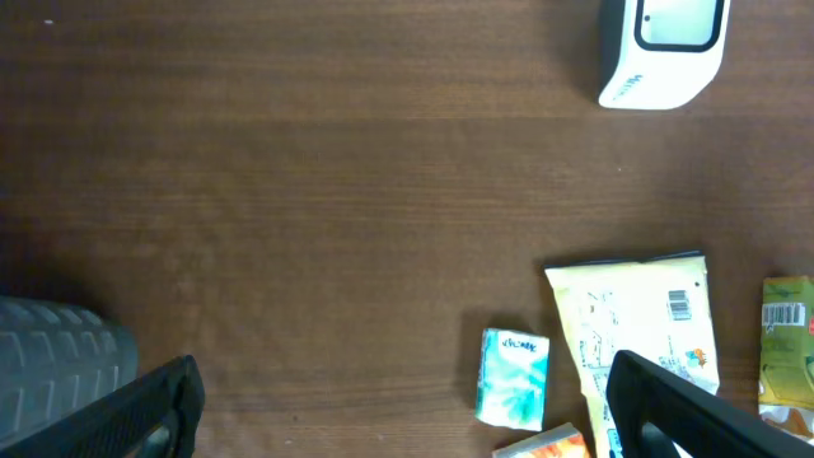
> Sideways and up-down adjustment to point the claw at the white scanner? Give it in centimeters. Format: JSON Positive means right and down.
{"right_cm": 21.9, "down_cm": -5.0}
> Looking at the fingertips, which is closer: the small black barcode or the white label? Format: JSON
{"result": "small black barcode"}
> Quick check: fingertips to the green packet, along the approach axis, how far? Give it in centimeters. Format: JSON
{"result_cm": 18.6}
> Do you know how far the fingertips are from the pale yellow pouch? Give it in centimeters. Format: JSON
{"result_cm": 31.6}
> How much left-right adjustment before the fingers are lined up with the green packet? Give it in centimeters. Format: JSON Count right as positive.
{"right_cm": 31.6}
